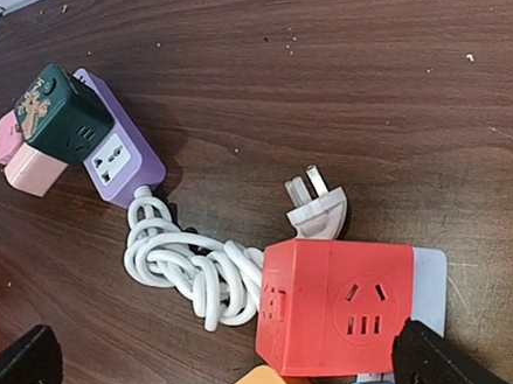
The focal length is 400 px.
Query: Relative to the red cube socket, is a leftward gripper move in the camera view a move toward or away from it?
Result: away from
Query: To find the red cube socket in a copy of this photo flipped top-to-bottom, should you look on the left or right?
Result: right
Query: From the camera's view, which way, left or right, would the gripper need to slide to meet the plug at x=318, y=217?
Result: right
